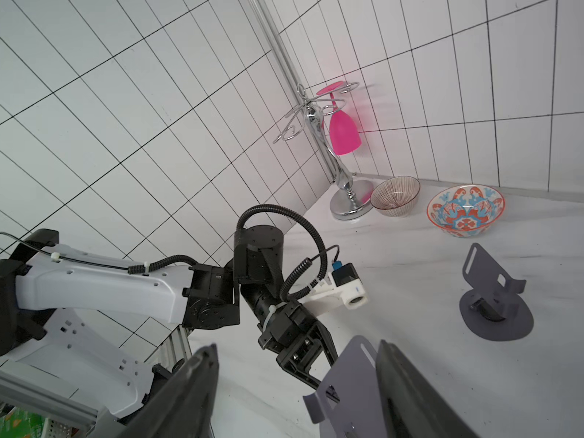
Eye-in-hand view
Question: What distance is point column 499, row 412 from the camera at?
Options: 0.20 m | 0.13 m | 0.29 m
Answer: 0.29 m

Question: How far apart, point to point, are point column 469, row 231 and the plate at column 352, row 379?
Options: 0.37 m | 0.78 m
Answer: 0.37 m

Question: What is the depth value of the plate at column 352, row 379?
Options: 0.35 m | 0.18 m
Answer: 0.18 m

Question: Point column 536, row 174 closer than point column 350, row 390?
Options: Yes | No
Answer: No

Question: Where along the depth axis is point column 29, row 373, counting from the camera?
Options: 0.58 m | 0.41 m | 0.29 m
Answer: 0.58 m

